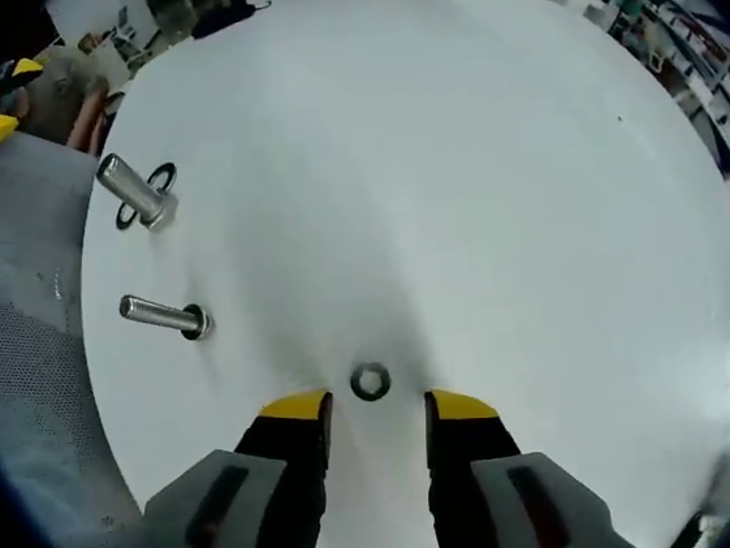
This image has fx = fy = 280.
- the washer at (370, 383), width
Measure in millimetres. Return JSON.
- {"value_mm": 19}
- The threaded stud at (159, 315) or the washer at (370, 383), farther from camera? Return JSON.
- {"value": "washer"}
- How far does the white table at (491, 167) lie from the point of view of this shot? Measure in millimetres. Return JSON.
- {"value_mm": 158}
